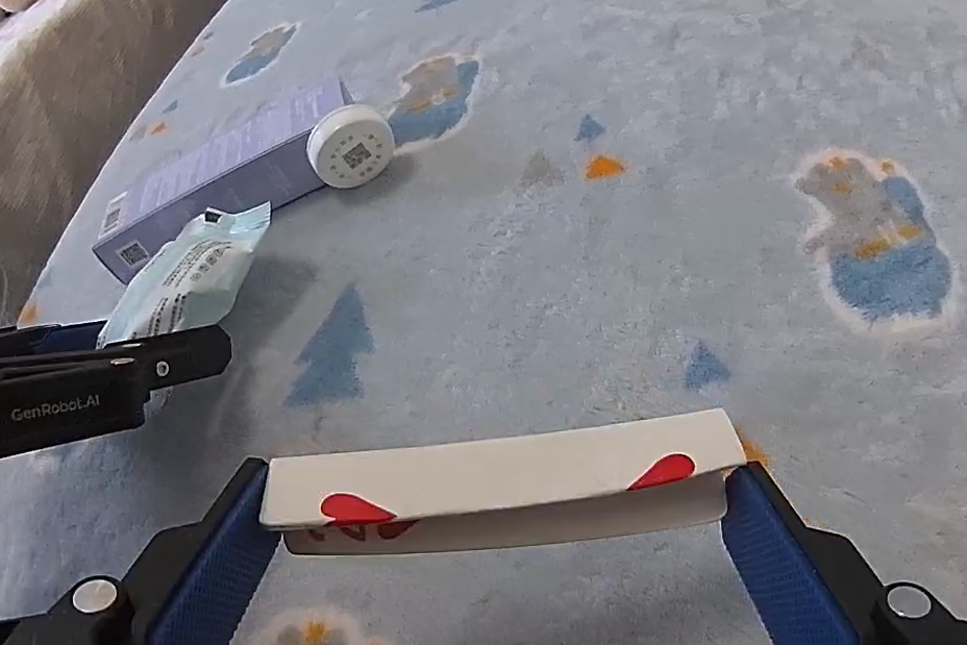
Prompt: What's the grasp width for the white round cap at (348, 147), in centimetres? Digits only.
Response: 3.9

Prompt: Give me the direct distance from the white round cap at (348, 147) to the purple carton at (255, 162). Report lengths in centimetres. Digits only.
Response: 4.7

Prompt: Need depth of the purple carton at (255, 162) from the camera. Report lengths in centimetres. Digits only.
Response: 27.7

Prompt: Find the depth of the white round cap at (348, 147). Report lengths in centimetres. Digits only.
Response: 27.1

